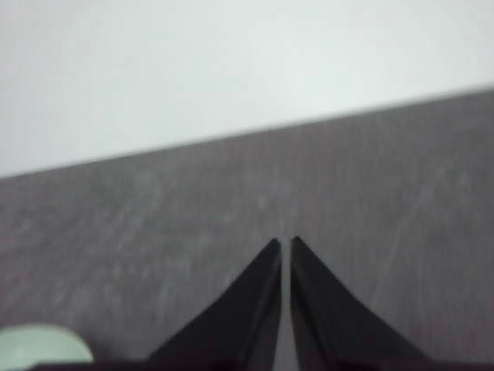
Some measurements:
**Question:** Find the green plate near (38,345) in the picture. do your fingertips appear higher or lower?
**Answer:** higher

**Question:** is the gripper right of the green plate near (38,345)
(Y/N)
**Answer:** Y

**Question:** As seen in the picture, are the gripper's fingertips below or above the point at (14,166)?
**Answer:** below

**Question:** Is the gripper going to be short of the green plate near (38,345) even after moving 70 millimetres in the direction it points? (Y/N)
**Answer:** Y

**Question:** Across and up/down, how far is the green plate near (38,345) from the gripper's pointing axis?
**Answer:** left: 190 millimetres / down: 179 millimetres

